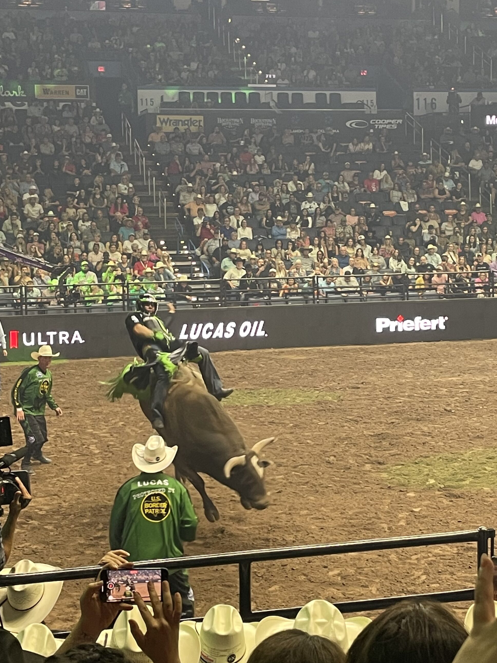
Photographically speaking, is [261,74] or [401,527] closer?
[401,527]

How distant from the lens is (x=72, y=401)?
1501 cm

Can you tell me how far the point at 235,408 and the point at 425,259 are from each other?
1125 cm

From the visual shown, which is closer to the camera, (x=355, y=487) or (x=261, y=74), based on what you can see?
(x=355, y=487)

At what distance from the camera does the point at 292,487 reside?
11.1 metres

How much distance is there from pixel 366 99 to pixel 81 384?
24050 mm

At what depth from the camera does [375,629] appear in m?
2.21

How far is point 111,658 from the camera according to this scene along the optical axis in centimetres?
207

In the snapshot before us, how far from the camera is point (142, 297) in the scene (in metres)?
11.2

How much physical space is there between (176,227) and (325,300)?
810cm

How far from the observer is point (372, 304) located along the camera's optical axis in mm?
20852

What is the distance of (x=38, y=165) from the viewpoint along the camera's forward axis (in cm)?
2875

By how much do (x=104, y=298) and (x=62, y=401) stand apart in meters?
4.70

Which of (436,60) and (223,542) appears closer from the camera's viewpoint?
(223,542)

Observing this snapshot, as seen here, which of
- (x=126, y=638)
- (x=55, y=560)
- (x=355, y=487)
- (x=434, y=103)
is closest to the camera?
(x=126, y=638)

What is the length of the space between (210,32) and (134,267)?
20.4 m

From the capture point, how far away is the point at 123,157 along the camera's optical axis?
31.1m

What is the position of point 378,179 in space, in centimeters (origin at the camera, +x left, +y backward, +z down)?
(-438, -3111, -514)

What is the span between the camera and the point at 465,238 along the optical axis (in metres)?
26.9

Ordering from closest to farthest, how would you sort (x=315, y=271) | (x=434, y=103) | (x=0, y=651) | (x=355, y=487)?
1. (x=0, y=651)
2. (x=355, y=487)
3. (x=315, y=271)
4. (x=434, y=103)

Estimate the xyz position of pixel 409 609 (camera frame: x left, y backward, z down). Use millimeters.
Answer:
(-391, -2287, 673)

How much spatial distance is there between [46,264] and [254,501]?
14557mm

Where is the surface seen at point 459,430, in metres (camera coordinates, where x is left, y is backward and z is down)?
(-3.09, -13.64, 1.45)
